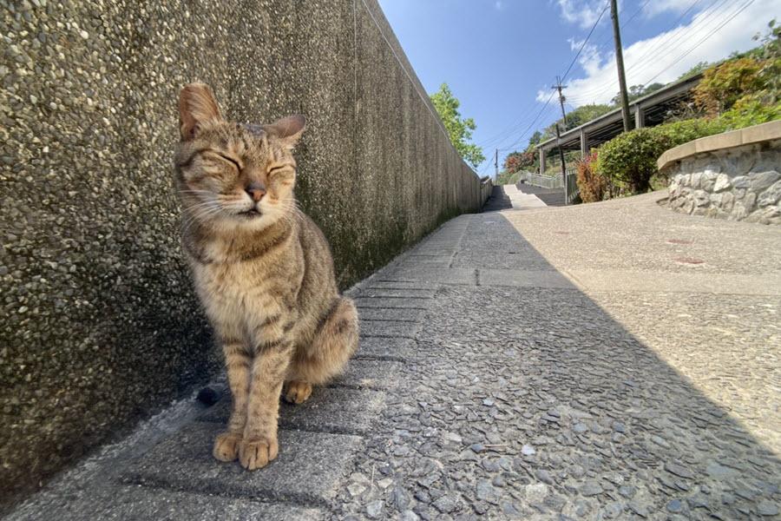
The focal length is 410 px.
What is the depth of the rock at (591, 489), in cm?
33.6
